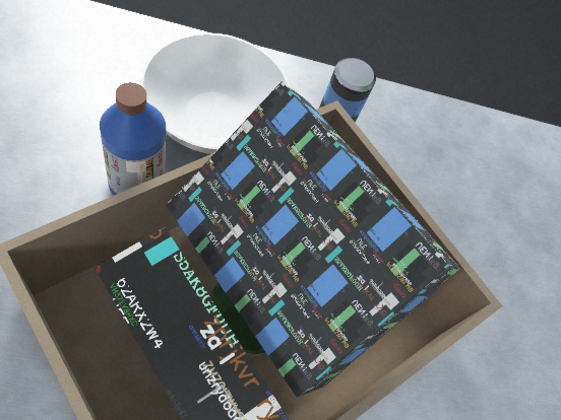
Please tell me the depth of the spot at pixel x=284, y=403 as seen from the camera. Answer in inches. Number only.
23.2

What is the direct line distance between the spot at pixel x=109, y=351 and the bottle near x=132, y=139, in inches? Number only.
8.9

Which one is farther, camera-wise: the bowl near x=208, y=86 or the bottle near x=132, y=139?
bowl

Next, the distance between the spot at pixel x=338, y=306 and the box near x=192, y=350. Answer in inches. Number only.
5.0

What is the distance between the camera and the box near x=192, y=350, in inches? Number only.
17.8

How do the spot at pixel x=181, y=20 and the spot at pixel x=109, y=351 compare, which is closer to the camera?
spot at pixel x=109, y=351

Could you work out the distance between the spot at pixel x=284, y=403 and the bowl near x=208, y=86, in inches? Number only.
17.3

